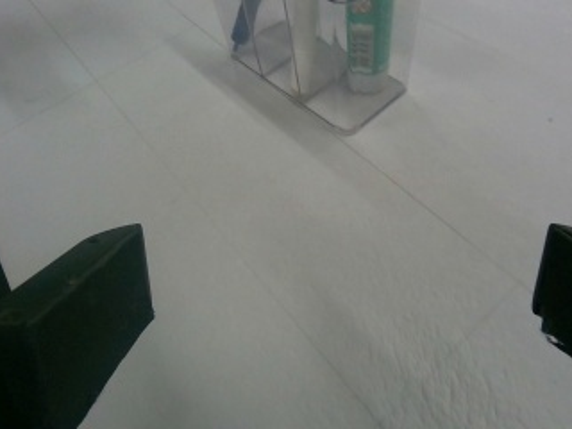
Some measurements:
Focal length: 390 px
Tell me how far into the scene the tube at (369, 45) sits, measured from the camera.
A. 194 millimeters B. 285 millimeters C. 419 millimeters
A
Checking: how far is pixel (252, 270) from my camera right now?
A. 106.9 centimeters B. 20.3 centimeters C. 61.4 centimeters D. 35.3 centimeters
B
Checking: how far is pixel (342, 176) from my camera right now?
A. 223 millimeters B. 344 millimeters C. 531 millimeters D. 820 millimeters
A
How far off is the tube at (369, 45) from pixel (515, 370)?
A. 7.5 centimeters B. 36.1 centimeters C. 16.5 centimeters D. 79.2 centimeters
C
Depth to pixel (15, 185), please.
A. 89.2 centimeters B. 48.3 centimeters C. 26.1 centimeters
C
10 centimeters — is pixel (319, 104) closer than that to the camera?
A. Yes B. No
B
